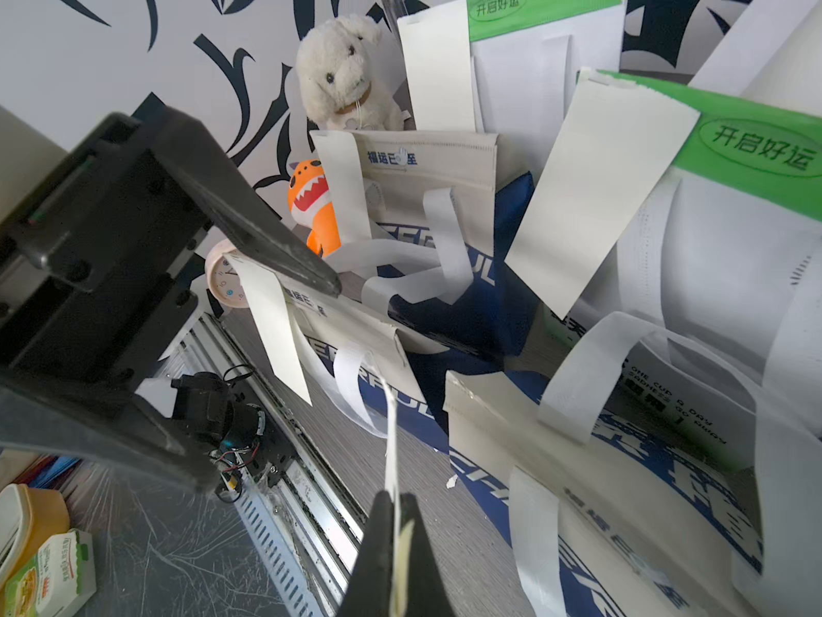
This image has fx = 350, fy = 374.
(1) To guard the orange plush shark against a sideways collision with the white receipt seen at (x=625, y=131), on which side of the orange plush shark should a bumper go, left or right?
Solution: Right.
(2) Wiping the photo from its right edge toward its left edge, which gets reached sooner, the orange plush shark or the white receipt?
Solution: The white receipt.
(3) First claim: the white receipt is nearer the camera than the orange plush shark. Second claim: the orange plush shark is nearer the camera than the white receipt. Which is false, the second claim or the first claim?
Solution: The second claim.
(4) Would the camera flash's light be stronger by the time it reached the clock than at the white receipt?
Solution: No.
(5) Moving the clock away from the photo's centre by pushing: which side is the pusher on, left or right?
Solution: Right.
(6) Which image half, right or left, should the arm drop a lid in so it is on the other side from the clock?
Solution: Right.
